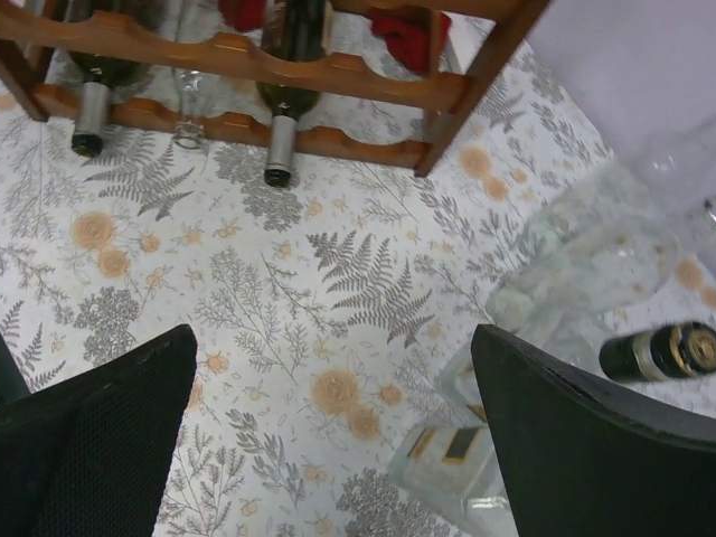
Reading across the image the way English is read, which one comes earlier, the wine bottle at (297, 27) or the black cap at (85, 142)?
the black cap
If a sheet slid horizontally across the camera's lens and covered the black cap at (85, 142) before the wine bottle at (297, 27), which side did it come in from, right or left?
left
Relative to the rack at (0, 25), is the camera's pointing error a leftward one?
no
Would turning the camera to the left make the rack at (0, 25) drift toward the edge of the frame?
no
